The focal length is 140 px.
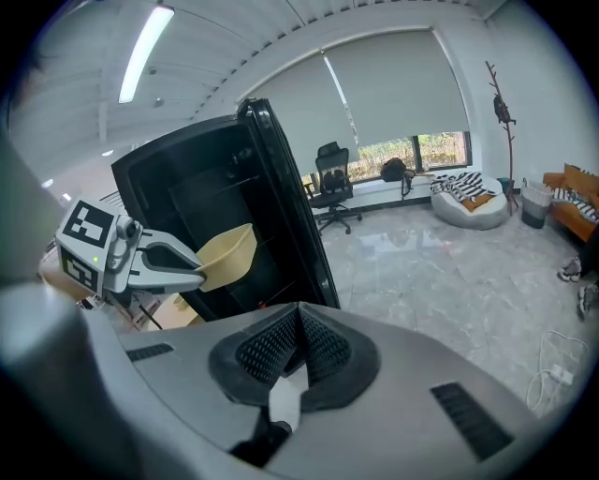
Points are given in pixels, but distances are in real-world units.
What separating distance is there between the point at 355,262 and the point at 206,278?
1.19 m

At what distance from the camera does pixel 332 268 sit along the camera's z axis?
3.965 feet

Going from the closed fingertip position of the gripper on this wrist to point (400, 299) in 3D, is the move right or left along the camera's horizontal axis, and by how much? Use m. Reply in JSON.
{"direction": "right", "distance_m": 0.617}

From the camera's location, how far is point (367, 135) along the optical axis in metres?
1.59

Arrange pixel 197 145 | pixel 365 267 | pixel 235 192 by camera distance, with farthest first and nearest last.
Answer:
pixel 365 267, pixel 235 192, pixel 197 145

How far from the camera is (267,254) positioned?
70.0cm

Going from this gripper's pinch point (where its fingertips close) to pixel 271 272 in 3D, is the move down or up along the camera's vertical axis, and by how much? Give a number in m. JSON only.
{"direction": "down", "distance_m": 0.139}

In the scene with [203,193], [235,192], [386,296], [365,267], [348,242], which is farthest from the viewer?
[348,242]

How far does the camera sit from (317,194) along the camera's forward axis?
82.48 inches

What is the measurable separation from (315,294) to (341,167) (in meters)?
1.73

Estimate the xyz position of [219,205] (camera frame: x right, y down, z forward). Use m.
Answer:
(-0.342, -0.125, 0.542)

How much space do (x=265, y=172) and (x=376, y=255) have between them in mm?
1149

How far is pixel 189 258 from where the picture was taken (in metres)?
0.17

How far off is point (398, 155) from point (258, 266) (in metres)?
2.33

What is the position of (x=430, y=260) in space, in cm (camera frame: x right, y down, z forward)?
(98.5, 18.7, 85.3)

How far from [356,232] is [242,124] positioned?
5.017 feet

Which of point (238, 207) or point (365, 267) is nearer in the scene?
point (238, 207)

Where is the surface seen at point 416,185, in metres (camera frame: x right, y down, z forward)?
(1.510, -0.662, 1.503)

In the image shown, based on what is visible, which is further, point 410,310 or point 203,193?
point 410,310

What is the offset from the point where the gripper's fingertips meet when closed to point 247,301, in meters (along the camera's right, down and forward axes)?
(-0.254, 0.270, 0.529)

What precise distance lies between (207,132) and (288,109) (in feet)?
7.46

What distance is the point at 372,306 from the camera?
77.1 cm

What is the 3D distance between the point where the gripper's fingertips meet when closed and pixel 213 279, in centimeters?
13.9

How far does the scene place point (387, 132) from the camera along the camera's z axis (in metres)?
1.47

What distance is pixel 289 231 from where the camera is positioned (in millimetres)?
411

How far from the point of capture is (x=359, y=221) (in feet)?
5.86
